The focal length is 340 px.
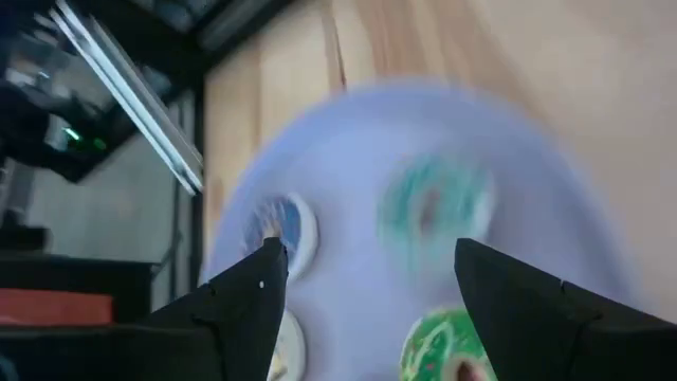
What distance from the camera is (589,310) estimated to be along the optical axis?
61mm

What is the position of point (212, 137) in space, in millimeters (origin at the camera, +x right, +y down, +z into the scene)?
(-107, -46, 285)

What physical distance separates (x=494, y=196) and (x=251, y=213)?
130 millimetres

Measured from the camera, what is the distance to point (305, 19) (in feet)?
0.82

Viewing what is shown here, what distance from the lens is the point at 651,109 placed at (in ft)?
0.39

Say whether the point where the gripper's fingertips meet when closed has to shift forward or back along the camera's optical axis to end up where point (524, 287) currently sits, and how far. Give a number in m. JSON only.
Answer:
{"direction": "back", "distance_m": 0.037}

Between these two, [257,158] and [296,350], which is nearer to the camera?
[296,350]

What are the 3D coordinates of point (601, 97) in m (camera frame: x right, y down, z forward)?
(0.097, -0.035, 0.127)

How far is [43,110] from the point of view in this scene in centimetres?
38.7

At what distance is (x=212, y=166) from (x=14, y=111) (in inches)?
10.45

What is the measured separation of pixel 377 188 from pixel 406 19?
0.10 metres

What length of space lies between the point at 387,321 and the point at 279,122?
5.88 inches

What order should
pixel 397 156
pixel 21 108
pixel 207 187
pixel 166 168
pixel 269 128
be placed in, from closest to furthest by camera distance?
pixel 397 156 → pixel 269 128 → pixel 207 187 → pixel 166 168 → pixel 21 108

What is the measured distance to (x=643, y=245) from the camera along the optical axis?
10.9 centimetres

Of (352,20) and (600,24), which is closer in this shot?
(600,24)

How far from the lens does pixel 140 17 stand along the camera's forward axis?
259mm

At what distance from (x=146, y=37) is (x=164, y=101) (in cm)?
5.2

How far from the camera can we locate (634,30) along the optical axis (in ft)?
0.41

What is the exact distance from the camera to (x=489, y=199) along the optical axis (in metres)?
0.13

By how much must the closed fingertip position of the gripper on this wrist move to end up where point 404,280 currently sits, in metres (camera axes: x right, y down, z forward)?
(0.017, 0.020, 0.038)

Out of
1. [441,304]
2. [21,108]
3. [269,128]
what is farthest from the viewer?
[21,108]

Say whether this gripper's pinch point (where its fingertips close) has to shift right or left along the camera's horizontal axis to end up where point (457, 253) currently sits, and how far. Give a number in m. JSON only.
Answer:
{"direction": "right", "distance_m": 0.025}

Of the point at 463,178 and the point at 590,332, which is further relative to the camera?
the point at 463,178

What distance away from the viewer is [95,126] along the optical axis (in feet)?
1.34

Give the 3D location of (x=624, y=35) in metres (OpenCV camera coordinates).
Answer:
(0.107, -0.059, 0.127)

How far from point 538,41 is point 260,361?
0.16 metres

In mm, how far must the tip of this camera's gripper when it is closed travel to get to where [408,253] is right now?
45
